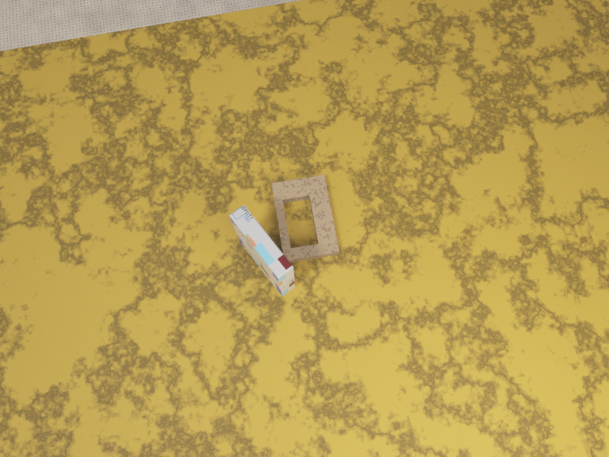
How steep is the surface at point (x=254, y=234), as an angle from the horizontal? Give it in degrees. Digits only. 0
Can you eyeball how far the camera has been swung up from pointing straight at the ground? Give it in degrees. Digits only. 17
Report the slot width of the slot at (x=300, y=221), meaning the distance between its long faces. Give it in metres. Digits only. 0.033
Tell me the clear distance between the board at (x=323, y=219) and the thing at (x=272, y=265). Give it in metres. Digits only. 0.007
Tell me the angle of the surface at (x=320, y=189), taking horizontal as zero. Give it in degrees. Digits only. 0
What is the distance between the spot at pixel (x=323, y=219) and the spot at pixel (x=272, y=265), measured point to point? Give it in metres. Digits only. 0.134
